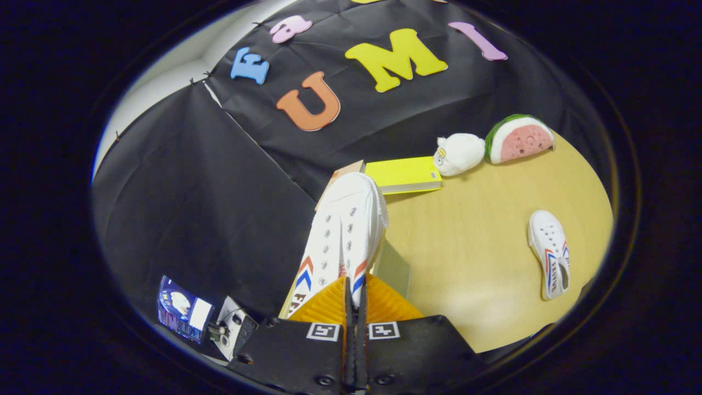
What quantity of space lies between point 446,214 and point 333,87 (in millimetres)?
770

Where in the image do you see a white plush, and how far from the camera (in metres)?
(459, 153), 0.477 metres

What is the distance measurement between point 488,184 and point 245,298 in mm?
1315

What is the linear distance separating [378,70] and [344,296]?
850 mm

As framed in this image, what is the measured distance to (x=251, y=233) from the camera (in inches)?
33.54

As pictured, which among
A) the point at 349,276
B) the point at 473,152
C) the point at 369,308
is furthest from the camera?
the point at 473,152

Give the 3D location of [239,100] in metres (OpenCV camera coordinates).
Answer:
(-0.726, -0.719, 0.727)

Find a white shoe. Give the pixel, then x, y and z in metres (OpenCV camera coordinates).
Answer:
[345, 230], at (-0.009, 0.029, 0.153)

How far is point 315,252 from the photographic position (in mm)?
160

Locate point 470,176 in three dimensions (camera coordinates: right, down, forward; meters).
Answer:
(0.388, -0.098, 0.505)

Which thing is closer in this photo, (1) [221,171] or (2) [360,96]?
(2) [360,96]

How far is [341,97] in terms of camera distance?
2.249ft

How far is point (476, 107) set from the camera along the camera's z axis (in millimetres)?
534

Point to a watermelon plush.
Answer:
(518, 138)

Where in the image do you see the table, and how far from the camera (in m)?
(471, 263), 0.313 m

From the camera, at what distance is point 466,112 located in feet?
1.883

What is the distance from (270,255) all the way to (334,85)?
1096mm

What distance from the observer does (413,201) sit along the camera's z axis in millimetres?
576

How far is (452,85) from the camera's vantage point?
49.8 cm

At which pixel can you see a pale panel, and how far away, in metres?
[392,269], 0.302 metres

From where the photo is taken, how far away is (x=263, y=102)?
29.32 inches

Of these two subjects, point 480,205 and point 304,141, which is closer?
point 480,205
